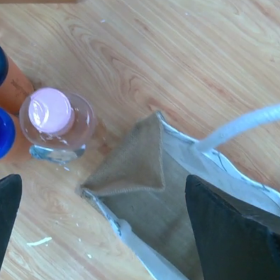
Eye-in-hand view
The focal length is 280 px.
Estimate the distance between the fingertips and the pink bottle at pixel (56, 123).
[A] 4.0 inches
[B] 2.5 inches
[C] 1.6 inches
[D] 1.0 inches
B
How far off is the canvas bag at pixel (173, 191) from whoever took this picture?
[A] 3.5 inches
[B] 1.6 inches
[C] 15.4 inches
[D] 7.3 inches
C
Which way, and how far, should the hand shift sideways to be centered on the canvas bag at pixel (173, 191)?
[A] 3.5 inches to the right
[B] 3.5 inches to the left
A
